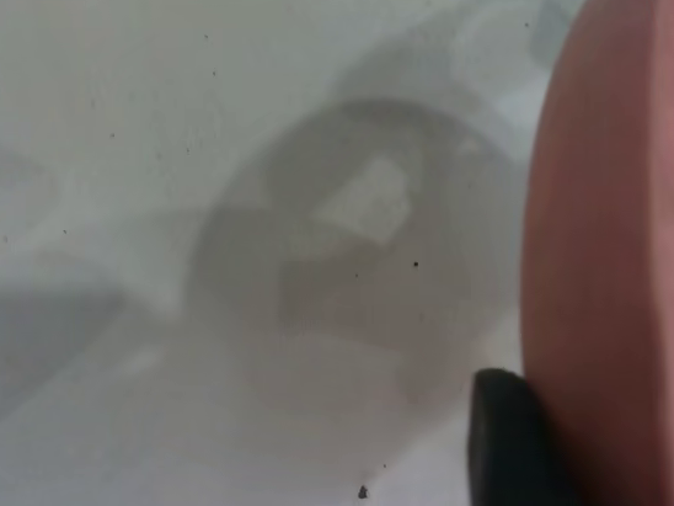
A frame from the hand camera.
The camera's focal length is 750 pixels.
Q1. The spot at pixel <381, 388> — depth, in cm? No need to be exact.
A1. The estimated depth of the spot at pixel <381, 388> from the camera is 29 cm.

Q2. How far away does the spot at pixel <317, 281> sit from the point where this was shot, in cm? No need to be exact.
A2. Seen from the camera, the spot at pixel <317, 281> lies at a depth of 28 cm.

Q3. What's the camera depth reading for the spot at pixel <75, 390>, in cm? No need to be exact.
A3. The spot at pixel <75, 390> lies at roughly 24 cm from the camera.

